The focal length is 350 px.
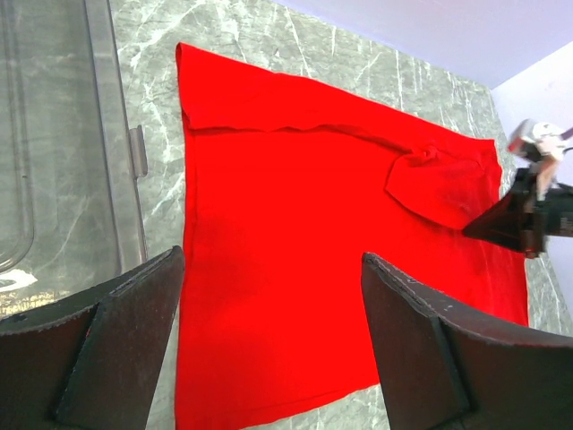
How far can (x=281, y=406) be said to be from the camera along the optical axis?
32.0 centimetres

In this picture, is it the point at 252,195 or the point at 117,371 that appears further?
the point at 252,195

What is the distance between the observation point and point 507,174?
72.4 centimetres

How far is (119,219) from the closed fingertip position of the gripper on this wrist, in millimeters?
115

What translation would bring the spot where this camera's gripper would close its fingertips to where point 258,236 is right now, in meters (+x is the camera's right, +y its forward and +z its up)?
(-0.022, 0.211, -0.002)

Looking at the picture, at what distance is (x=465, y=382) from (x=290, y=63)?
47.3 cm

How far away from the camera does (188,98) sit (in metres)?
0.358

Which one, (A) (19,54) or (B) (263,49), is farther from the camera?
(B) (263,49)

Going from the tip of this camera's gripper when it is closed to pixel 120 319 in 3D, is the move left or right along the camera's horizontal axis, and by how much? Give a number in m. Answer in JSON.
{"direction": "left", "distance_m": 0.039}

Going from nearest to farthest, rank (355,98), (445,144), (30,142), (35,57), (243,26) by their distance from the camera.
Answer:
(30,142)
(35,57)
(243,26)
(355,98)
(445,144)

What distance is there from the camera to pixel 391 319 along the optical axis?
4.26 inches

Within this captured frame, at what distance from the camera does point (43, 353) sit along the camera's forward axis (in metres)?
0.065

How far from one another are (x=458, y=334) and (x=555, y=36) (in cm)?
88.7

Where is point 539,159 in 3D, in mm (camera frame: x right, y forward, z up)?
(276, 377, 62)

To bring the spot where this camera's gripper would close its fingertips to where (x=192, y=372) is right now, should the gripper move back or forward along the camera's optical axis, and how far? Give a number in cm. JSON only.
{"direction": "forward", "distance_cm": 13.9}

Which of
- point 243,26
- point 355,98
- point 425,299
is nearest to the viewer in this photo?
point 425,299

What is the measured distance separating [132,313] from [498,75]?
0.932 metres

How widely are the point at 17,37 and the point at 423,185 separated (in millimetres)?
516

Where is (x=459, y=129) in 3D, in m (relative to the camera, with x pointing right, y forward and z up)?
(0.338, 0.674, 0.170)

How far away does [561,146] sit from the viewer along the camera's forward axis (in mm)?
363

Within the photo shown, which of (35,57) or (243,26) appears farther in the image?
(243,26)

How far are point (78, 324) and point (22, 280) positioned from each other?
22.6cm

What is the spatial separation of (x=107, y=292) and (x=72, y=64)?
1.003ft

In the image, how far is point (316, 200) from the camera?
0.417 metres

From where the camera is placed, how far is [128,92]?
334 millimetres

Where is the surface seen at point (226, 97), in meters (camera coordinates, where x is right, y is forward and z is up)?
(-0.064, 0.382, 0.131)

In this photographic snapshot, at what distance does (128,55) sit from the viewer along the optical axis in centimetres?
34.6
